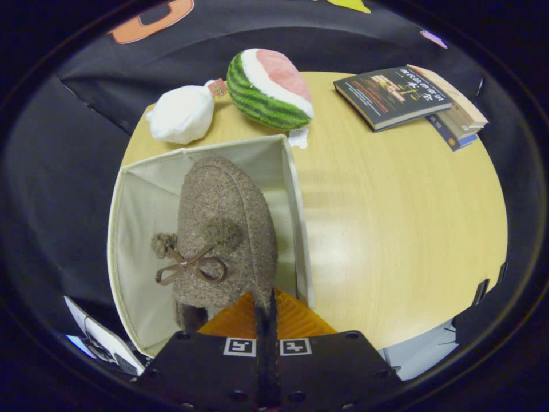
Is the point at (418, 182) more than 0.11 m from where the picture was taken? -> Yes
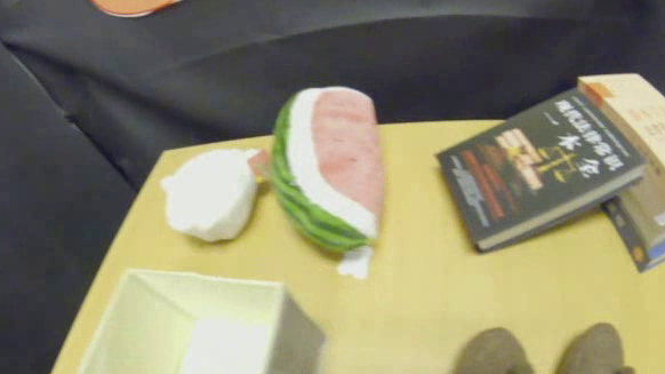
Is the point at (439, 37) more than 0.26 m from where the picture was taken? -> Yes
